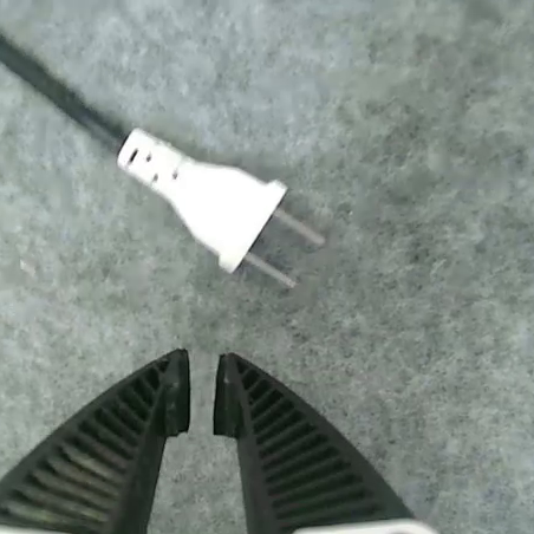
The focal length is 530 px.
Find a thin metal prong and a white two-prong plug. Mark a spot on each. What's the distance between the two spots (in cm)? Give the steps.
Thin metal prong: at (255, 260), depth: about 14.1 cm
White two-prong plug: at (225, 206), depth: about 12.6 cm
Gap across the image: about 1.5 cm
Depth gap = 14.1 - 12.6 = 1.5 cm
Total distance = sqrt(gap across the image^2 + depth gap^2) = sqrt(1.5^2 + 1.5^2) = 2.1 cm
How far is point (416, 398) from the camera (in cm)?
14.8
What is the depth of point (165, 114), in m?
0.135
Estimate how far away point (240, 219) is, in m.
0.125
